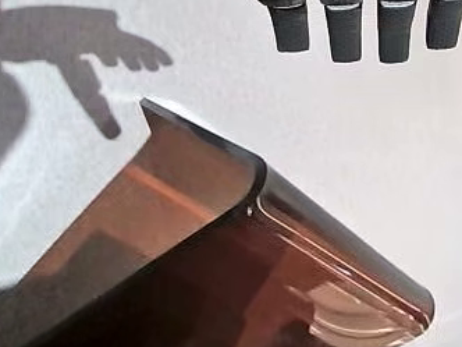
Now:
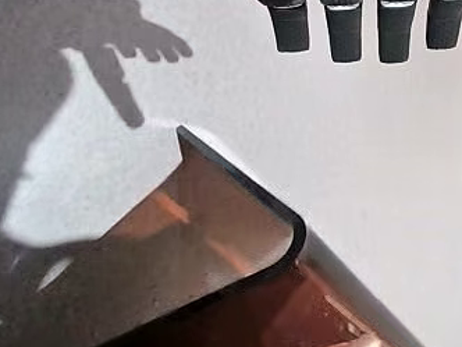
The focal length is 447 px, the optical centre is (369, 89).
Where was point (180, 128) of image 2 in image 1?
[144, 101]
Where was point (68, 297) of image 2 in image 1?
[54, 277]
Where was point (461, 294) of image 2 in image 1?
[449, 235]
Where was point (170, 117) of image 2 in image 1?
[131, 91]
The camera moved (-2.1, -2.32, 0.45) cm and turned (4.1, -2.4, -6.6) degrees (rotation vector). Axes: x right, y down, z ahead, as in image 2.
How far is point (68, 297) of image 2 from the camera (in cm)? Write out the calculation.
Match in image 1: (54, 277)
Lens distortion: small
Without the rotation = (54, 277) rotated by (-4.1, 2.4, 6.6) degrees = (51, 273)
Parallax in y = 273 - 297 = -24 px
Pixels from centre = 273 - 89 = 184 px
Depth = (focal length × move down - pixels from centre × move ahead) / parallax = (447 × (-2.32) - 184 × 0.45) / (-24) = (-1037.04 - 82.8) / (-24) = -1119.84 / (-24) = 46.7 cm
